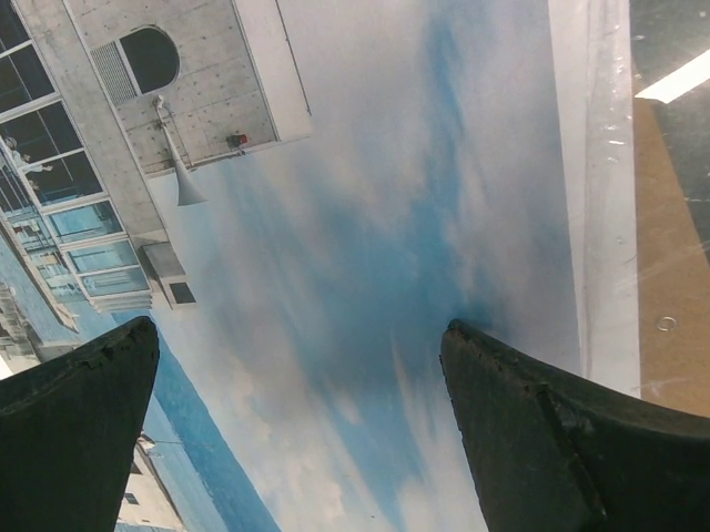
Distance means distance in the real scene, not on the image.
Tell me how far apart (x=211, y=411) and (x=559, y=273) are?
152 millimetres

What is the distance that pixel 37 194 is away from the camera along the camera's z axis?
0.174 meters

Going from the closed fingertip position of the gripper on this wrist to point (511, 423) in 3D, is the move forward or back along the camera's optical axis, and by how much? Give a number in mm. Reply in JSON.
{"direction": "back", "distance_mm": 45}

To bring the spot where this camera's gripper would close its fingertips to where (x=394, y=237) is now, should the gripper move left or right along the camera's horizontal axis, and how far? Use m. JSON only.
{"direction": "right", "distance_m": 0.029}

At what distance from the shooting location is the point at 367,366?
170 millimetres

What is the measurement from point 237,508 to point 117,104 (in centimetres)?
20.0

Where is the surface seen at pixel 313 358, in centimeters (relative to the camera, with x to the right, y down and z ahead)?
(-1.6, 3.4, 17.5)

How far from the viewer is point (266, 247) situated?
0.517ft

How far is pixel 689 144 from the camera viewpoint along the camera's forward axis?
116 mm

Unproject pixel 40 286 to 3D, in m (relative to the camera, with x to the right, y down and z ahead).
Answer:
(-0.140, 0.009, 0.199)

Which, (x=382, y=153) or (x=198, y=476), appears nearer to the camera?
(x=382, y=153)

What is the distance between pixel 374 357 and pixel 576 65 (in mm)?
104

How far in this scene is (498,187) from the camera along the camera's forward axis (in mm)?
130

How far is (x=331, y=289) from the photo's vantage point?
15.9 centimetres

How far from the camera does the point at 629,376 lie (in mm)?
146

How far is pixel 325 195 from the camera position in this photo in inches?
5.64

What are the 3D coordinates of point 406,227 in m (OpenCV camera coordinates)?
(0.014, -0.011, 0.142)

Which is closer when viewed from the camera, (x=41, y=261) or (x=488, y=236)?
(x=488, y=236)

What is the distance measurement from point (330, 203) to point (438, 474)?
0.377 feet

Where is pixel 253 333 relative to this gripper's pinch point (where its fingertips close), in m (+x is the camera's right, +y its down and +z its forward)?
(-0.021, 0.006, 0.029)

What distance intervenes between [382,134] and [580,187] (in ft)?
0.169

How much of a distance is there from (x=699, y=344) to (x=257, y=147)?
133 mm

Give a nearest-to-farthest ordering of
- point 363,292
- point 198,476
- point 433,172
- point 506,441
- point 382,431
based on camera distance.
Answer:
point 506,441, point 433,172, point 363,292, point 382,431, point 198,476

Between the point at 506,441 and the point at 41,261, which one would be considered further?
the point at 41,261

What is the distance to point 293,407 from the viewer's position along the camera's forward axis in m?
0.191

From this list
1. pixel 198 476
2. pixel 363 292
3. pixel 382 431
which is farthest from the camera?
pixel 198 476

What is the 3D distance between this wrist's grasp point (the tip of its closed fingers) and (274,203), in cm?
4.0
